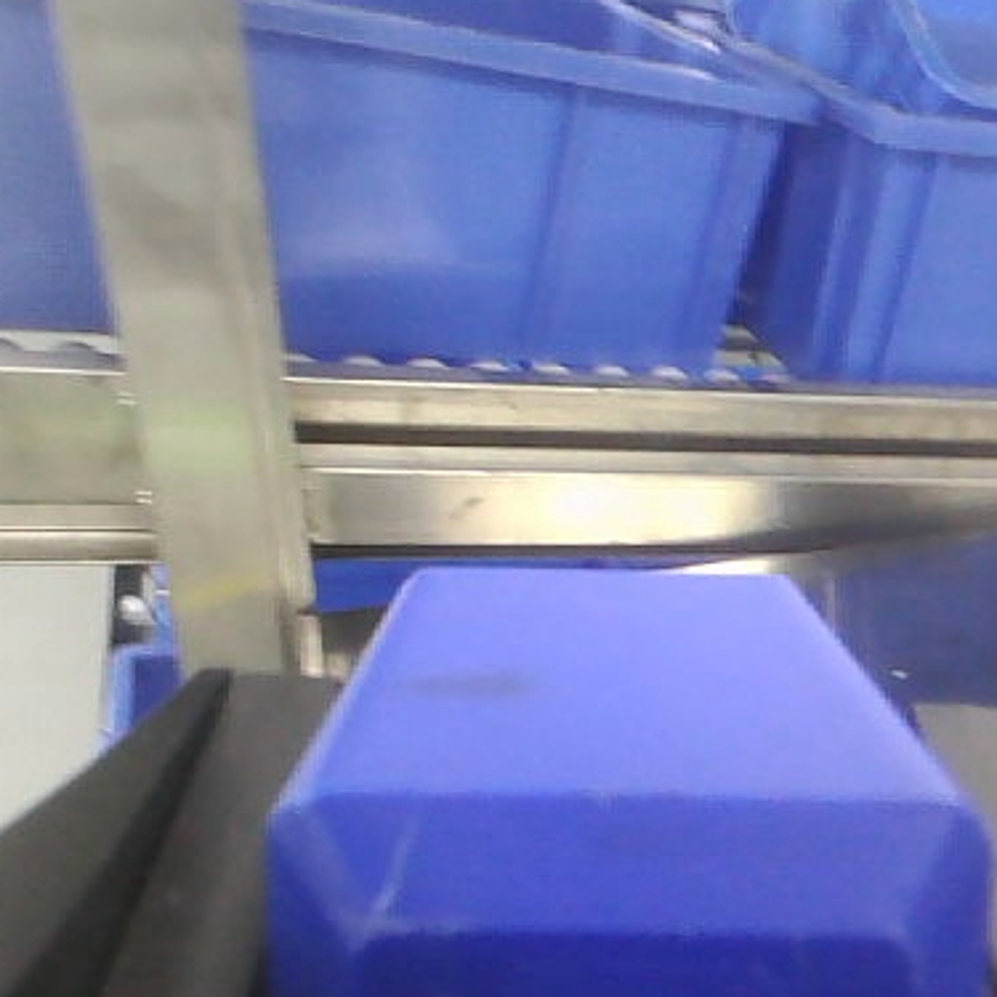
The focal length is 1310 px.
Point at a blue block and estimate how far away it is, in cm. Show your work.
Pixel: (628, 876)
Edges: (273, 880), (988, 885)
Size in pixels = sqrt((988 - 273)^2 + (885 - 880)^2) = 715 px
Physical size ≈ 4.1 cm
Distance from the camera = focal length * physical size / size in pixels = 1310 * 4.1 / 715 = 7.5 cm
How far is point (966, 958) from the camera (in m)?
0.075
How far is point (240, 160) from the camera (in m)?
0.513
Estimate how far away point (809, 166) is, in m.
0.742
